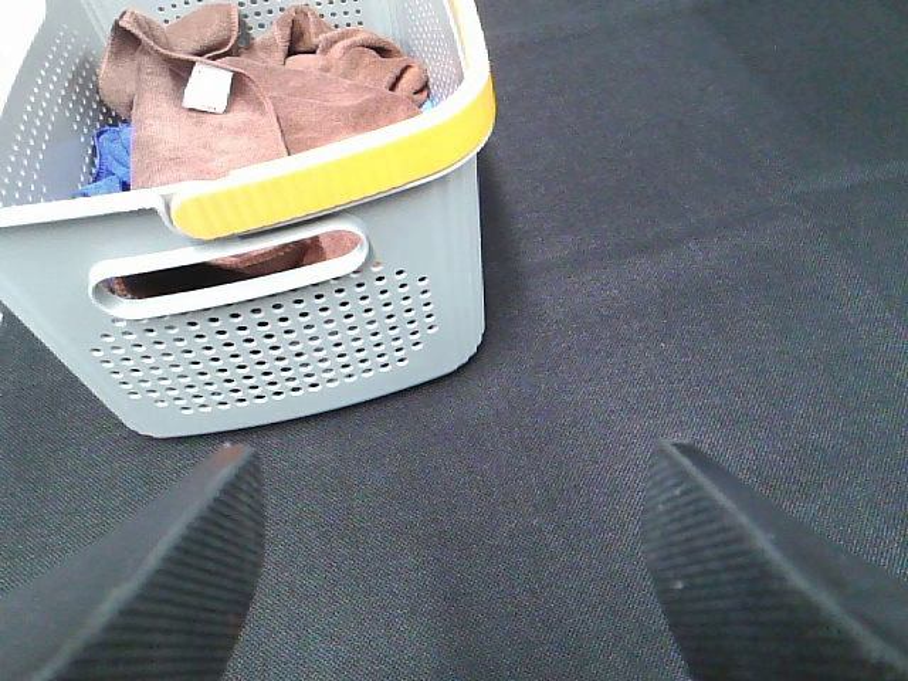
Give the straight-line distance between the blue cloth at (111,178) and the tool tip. 0.440 meters
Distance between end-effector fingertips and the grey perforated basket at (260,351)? 0.260 meters
